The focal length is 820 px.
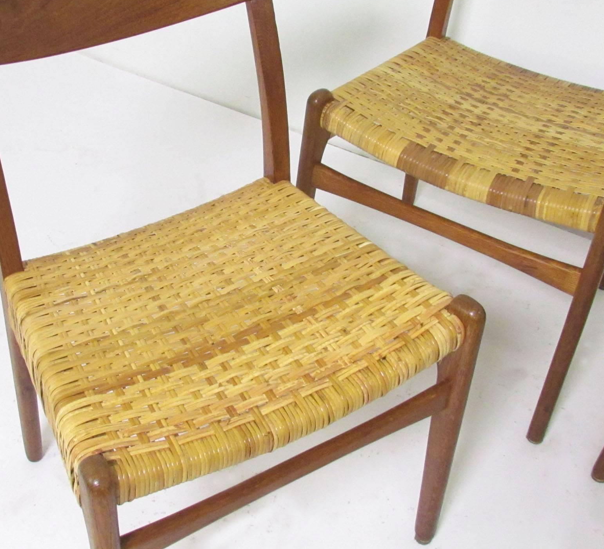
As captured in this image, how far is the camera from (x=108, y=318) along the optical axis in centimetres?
96

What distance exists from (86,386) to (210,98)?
4.56 feet

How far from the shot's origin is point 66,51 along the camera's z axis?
3.09 feet

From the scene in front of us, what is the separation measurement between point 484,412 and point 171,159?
0.95 m

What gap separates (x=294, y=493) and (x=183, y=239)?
44 cm

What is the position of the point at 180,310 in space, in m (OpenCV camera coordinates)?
(-0.14, 0.04, 0.98)

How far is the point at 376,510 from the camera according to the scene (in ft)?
4.05

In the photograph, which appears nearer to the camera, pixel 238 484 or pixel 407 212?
pixel 238 484

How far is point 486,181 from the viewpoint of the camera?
1.12 metres

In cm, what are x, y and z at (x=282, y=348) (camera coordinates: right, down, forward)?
(-2, 8, 92)

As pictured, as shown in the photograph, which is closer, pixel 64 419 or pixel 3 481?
pixel 64 419

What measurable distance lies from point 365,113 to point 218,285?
0.40m

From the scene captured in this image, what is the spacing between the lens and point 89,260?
1.06m

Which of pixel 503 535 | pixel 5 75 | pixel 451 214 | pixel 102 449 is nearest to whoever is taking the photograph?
pixel 102 449

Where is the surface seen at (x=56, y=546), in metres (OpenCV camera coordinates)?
(-0.35, 0.38, 1.17)

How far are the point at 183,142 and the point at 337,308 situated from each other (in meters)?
1.11

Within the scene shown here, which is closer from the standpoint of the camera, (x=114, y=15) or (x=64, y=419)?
(x=64, y=419)

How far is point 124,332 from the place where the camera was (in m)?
0.95

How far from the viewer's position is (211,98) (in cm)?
214

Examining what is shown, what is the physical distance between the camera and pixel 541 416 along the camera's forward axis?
51.1 inches

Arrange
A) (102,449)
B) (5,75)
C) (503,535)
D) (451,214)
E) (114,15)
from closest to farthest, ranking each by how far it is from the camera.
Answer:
(102,449) → (114,15) → (503,535) → (451,214) → (5,75)

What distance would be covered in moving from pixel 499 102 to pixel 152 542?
2.84ft

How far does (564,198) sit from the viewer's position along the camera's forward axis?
1.09m
